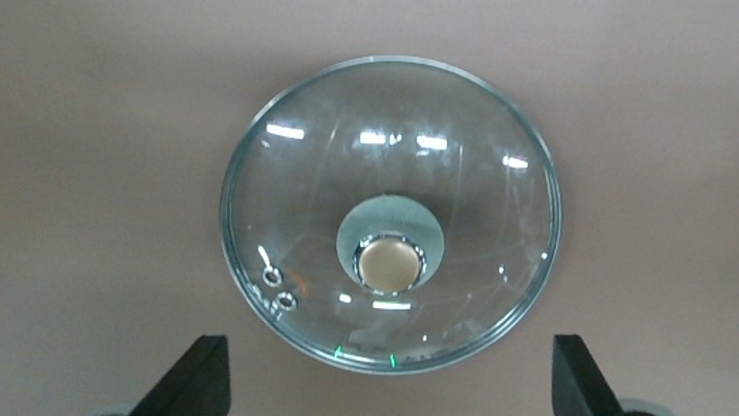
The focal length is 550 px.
Width-wise, the lid at (395, 149) comes in at 241 mm.
The lid at (395, 149) has a depth from the camera of 379 mm.
